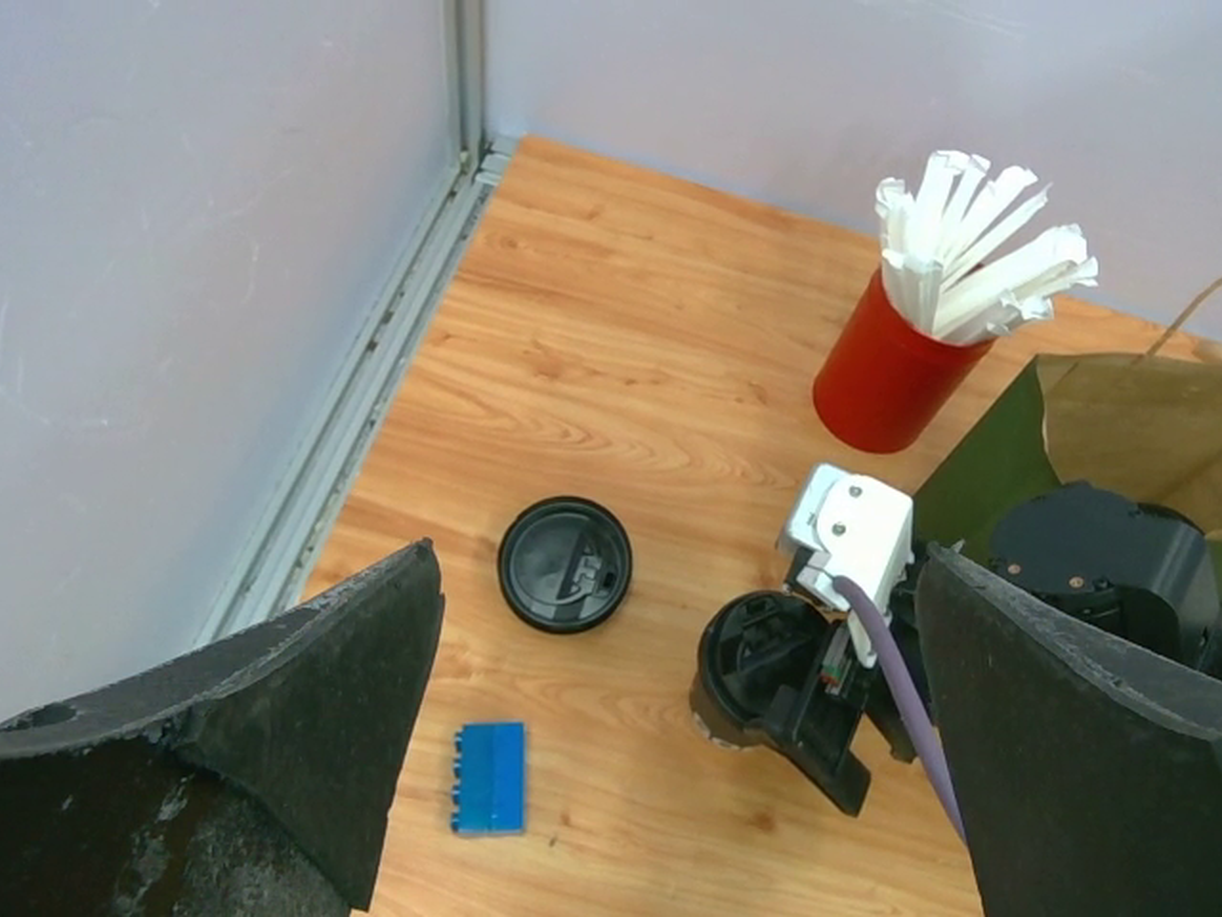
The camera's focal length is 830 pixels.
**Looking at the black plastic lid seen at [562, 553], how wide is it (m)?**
0.090 m wide.

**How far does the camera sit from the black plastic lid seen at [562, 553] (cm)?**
The black plastic lid seen at [562, 553] sits about 57.9 cm away.

